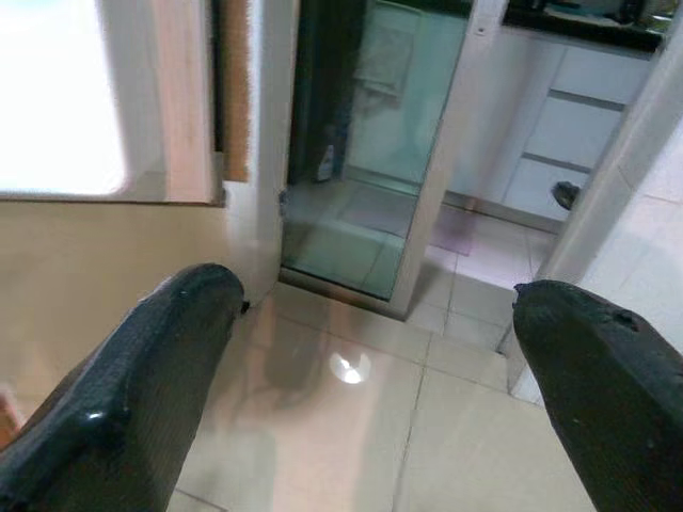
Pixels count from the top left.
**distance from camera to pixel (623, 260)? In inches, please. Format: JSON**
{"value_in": 29.6}

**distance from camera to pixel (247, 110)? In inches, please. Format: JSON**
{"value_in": 12.4}

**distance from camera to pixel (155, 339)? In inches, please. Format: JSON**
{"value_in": 2.6}

